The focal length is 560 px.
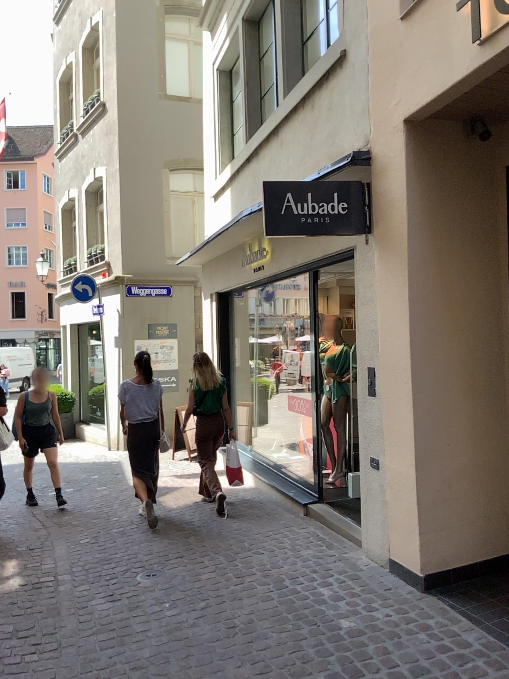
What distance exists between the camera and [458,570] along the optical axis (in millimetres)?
3555

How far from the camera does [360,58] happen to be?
401 cm

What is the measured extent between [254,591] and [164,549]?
1.18m

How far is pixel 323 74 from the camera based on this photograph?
13.8 ft

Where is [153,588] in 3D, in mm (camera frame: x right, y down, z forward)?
(-670, 1653, 3709)

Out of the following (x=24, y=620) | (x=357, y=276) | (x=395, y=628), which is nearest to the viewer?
(x=395, y=628)

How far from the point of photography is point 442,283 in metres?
3.54

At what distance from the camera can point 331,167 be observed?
3.90 m

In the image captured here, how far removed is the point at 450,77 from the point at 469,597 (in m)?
2.87

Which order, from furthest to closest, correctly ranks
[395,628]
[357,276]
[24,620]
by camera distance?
[357,276], [24,620], [395,628]

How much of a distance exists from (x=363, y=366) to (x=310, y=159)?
1.65 metres

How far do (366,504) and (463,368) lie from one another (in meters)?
1.22

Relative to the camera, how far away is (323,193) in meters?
3.86

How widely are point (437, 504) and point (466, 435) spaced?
47 cm

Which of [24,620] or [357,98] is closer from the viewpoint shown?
[24,620]

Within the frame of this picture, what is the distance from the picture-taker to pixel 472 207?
142 inches

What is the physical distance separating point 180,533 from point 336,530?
135 centimetres

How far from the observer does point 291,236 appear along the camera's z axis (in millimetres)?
3906

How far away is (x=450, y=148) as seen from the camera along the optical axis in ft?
11.7

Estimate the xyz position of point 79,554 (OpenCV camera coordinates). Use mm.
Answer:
(-1388, 1709, 4445)

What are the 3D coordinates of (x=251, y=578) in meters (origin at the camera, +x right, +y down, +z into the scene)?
(-0.02, 1.62, 3.79)

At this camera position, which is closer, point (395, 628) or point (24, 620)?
point (395, 628)
